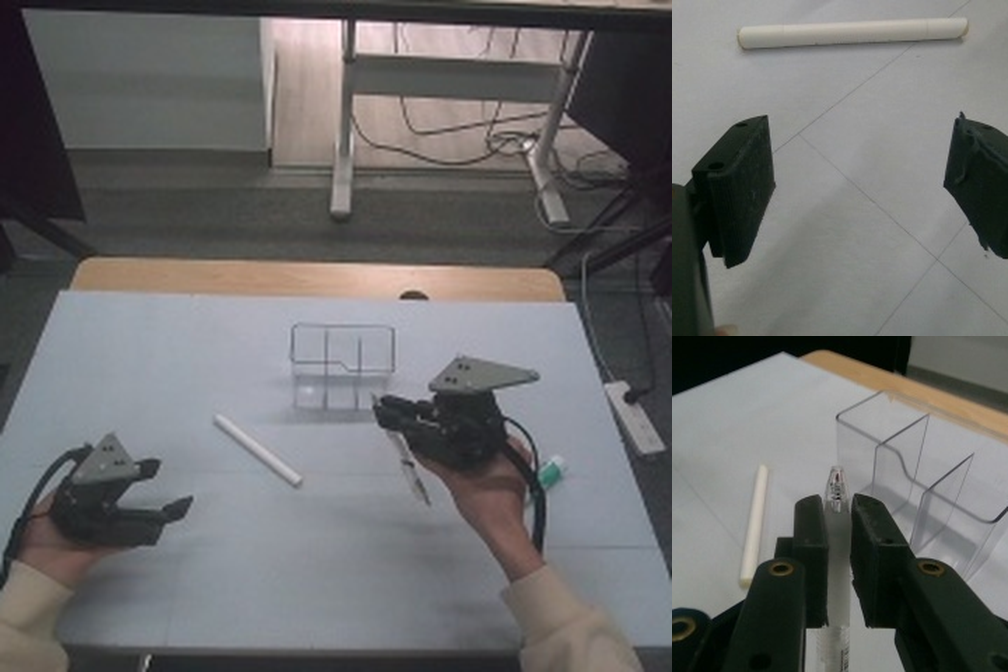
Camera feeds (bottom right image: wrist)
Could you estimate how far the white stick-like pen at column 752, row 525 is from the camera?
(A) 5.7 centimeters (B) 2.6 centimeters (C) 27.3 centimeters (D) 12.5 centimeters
C
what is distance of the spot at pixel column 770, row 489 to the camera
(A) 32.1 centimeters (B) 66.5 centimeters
A
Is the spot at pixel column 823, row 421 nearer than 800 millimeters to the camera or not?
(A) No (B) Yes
B
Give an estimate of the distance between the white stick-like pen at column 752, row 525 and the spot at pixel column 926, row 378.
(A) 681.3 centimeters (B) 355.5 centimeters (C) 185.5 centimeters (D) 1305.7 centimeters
C
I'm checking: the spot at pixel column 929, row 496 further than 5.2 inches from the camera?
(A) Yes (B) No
A
